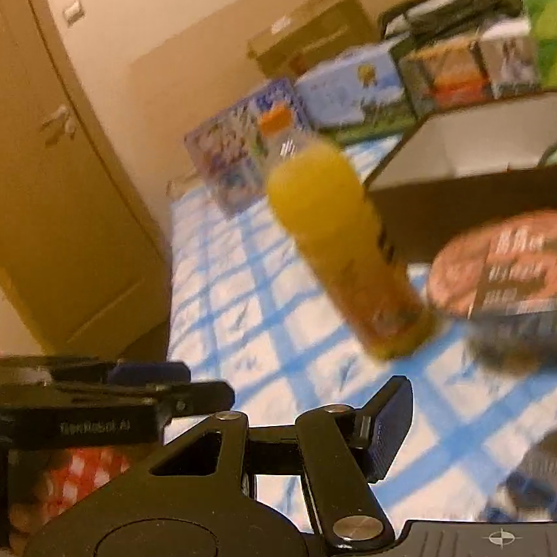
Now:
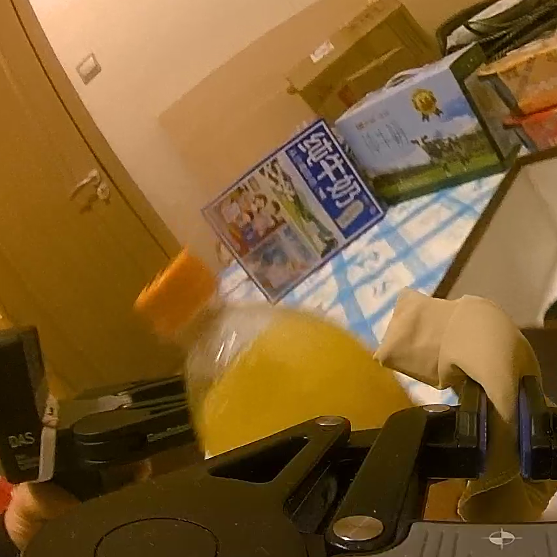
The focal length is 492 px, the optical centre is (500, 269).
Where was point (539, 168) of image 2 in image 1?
[441, 119]
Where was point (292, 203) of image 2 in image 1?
[254, 140]
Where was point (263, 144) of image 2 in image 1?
[218, 98]
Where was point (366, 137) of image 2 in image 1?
[317, 96]
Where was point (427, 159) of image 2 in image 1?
[362, 118]
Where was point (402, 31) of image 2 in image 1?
[350, 14]
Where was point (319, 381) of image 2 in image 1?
[331, 163]
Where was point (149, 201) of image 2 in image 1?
[110, 139]
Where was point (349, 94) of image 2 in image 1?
[300, 63]
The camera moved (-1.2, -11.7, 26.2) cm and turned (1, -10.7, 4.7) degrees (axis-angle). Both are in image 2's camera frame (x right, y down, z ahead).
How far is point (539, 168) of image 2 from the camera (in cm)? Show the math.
Same point in image 1: (441, 119)
Lens distortion: too large to triangulate
Estimated depth ≈ 48.9 cm
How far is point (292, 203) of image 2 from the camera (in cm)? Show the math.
Same point in image 1: (254, 140)
Lens distortion: too large to triangulate
Estimated depth ≈ 81.9 cm
